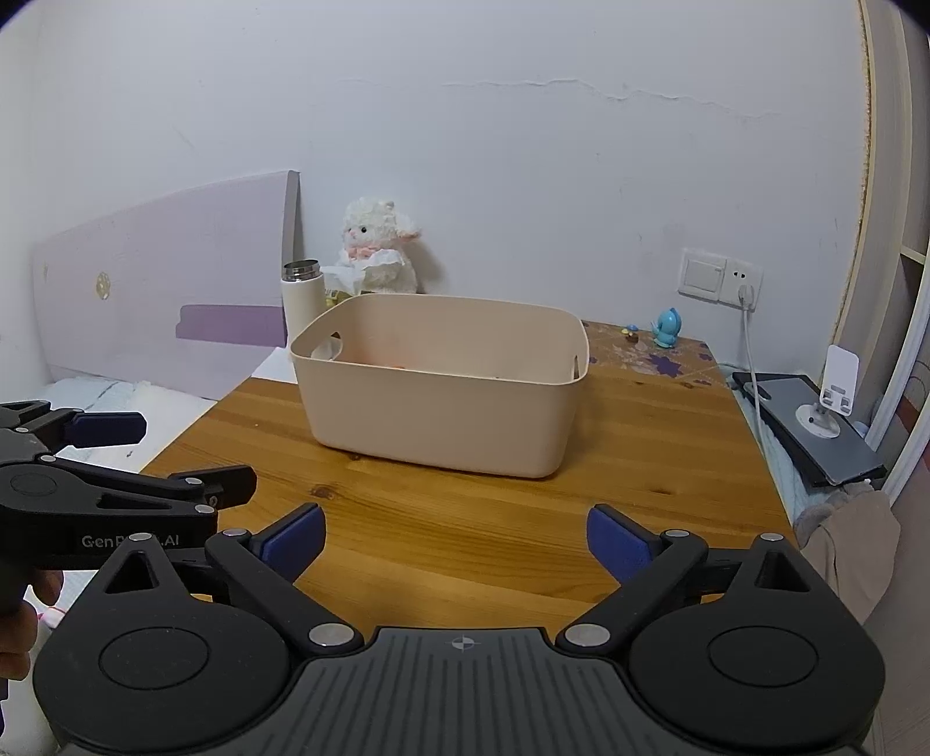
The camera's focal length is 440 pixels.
[request] will need to grip the beige plastic bin near column 443, row 381, how wide is it
[reply] My estimate is 267 mm.
[request] Looking at this photo, what's the depth of the white plush toy near column 372, row 261?
[reply] About 729 mm.
[request] The white plush toy near column 372, row 261 from the beige plastic bin near column 443, row 381, distance?
[reply] Straight line: 457 mm.
